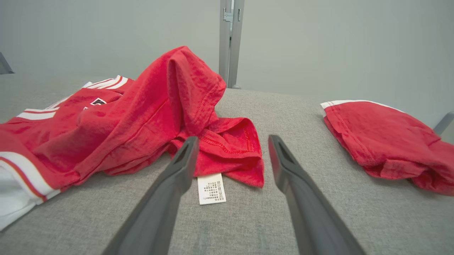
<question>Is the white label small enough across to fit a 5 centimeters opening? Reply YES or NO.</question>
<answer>YES</answer>
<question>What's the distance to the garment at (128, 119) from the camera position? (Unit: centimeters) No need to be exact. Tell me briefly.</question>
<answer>The garment at (128, 119) lies at roughly 16 centimeters from the camera.</answer>
